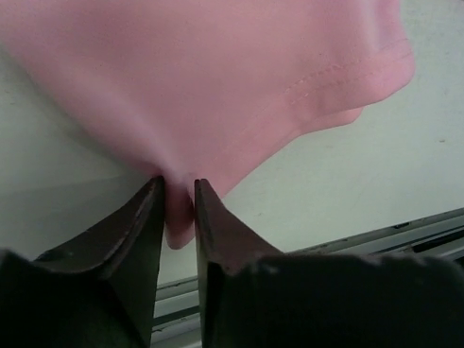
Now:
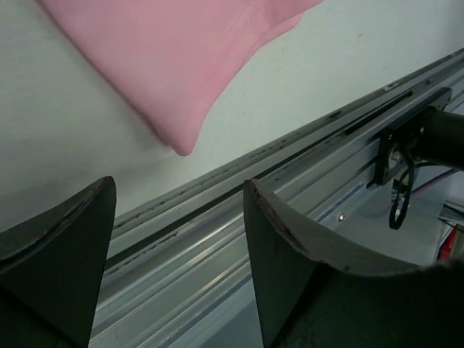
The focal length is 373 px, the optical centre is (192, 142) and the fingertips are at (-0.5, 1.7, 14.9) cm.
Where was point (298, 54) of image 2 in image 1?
[352, 151]
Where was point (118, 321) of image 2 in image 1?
out of view
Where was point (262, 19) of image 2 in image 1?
[304, 106]
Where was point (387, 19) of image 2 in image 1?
out of view
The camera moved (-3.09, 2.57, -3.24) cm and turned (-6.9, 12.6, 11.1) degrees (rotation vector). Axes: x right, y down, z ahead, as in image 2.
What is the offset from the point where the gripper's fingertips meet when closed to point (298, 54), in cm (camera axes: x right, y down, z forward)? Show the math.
In image 1: (352, 151)
Lens distortion: small
With the camera's turn undone = (352, 151) rotated by (6.9, -12.6, -11.1) degrees = (258, 85)
Disparity in x = 258 − 298 = -40 px
Pixels from centre = 258 − 192 = 66 px
Depth = (focal length × move right − pixels from centre × move ahead) / disparity = (373 × (-3.09) − 66 × (-3.24)) / (-40) = (-1152.57 − (-213.84)) / (-40) = -938.73 / (-40) = 23.5 cm
Right of the camera = (x − centre x) × depth / focal length = (298 − 192) × 23.5 / 373 = 6.7 cm
Down from the camera = (y − centre y) × depth / focal length = (54 − 142) × 23.5 / 373 = -5.5 cm
Offset = (right, down, depth) − fingertips = (6.7, -5.5, 23.5) − (-0.5, 1.7, 14.9) = (7.2, -7.2, 8.6) cm
Would the fingertips close on that exact spot? no
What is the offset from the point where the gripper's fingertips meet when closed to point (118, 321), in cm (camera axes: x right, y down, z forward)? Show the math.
In image 1: out of view, so can't triangulate
Depth ≈ 19.9 cm
Right of the camera = (x − centre x) × depth / focal length = (118 − 192) × 19.9 / 373 = -3.9 cm
Down from the camera = (y − centre y) × depth / focal length = (321 − 142) × 19.9 / 373 = 9.5 cm
Offset = (right, down, depth) − fingertips = (-3.9, 9.5, 19.9) − (-0.5, 1.7, 14.9) = (-3.4, 7.8, 5.0) cm
Would the fingertips close on that exact spot? no
